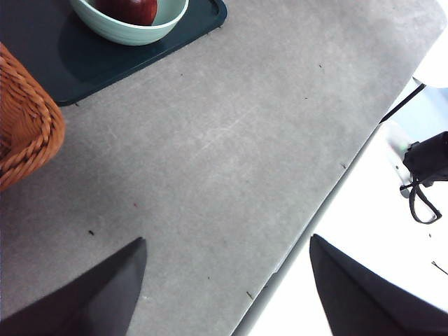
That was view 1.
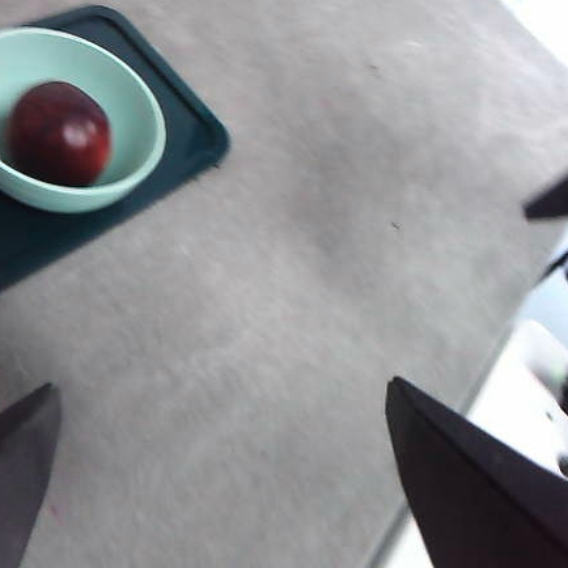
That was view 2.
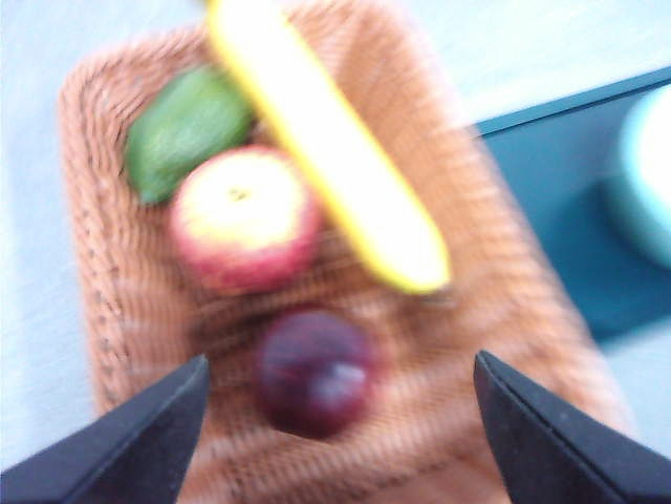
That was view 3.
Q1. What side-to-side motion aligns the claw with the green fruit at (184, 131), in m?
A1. 0.082 to the left

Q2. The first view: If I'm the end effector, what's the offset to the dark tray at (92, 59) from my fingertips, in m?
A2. 0.139 to the left, 0.062 up, 0.234 forward

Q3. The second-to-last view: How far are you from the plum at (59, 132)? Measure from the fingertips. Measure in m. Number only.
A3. 0.260

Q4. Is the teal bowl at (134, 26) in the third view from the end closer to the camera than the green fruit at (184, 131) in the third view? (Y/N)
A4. N

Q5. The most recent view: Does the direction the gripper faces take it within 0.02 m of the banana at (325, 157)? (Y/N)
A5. N

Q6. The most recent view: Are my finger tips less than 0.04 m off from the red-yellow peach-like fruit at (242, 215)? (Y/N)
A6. N

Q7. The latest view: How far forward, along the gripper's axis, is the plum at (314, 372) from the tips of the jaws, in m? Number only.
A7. 0.055

